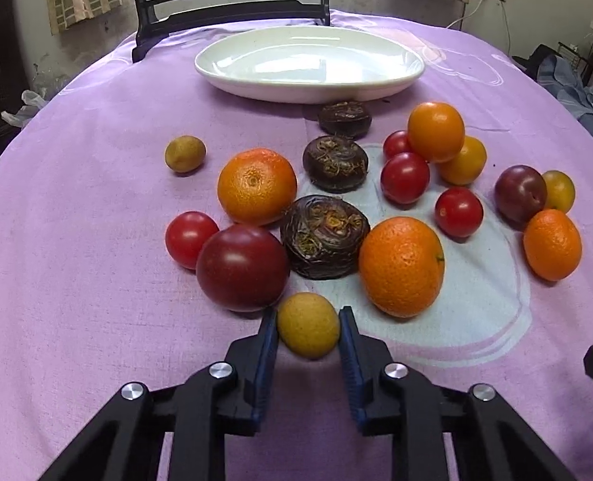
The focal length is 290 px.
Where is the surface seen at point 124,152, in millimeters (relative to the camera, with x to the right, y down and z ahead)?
(-147, -75, 209)

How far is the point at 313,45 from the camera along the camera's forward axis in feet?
1.130

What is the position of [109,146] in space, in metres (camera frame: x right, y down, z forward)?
(-0.171, -0.086, 0.217)

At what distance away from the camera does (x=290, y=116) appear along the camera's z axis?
231 millimetres

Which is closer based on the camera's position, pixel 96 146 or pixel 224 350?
pixel 224 350

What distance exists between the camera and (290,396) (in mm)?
109

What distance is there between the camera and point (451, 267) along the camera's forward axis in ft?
0.479

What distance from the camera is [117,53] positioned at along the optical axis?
0.404m

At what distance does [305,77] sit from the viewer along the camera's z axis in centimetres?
27.6

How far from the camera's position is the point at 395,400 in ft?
0.217

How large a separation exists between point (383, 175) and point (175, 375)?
15.5 cm

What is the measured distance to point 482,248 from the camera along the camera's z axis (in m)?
0.154

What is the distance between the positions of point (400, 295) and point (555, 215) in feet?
0.408

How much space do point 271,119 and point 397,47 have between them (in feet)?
0.733

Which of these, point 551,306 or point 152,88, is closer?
point 551,306

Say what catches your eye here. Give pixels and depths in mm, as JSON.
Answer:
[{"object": "small tan fruit", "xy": [308, 330], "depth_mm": 110}]

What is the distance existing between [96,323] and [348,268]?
0.445 feet

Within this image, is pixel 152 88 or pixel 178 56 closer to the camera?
pixel 152 88
